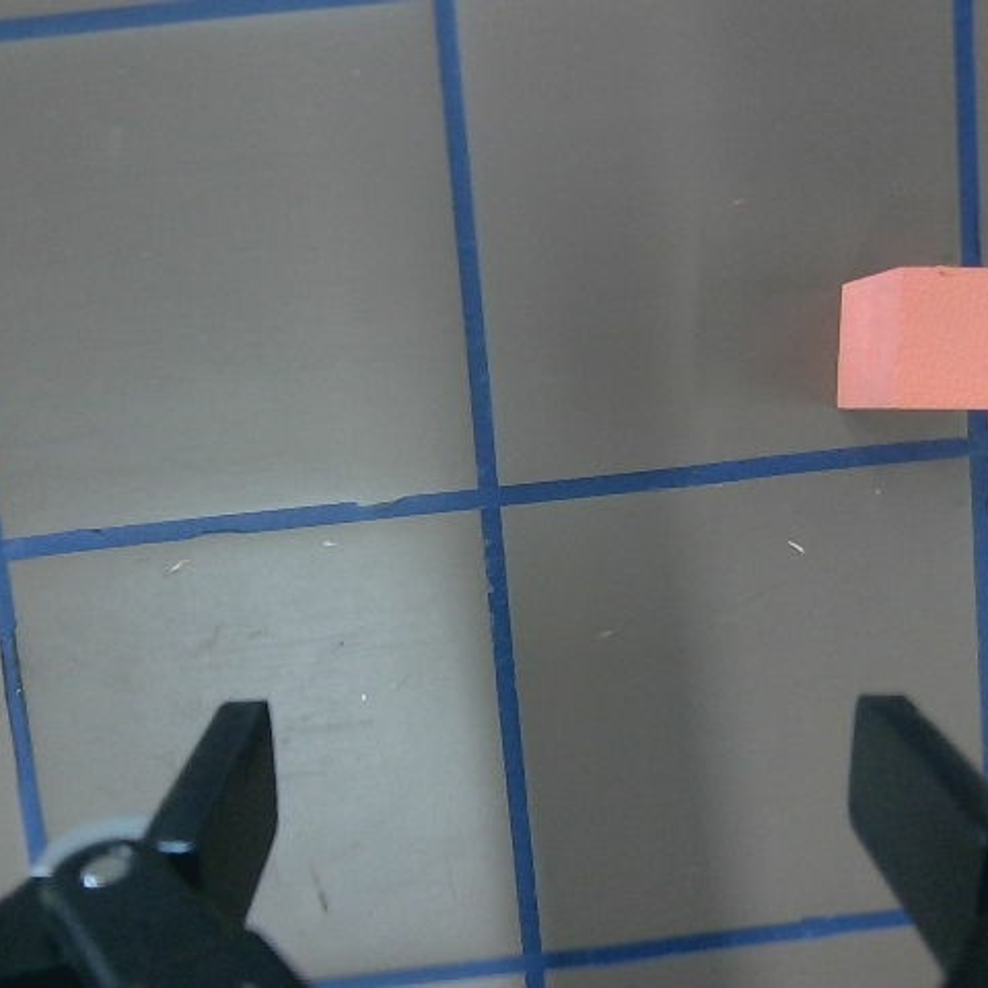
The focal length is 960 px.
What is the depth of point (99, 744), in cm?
47.1
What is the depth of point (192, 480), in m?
0.460
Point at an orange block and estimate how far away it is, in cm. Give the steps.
Location: (935, 338)
Edge pixels: (938, 268), (938, 408)
Apparent size = 408 − 268 = 140 px
Physical size ≈ 5.8 cm
Distance = focal length × physical size ÷ apparent size = 960 × 5.8 ÷ 140 = 39.8 cm
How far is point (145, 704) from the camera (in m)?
0.470
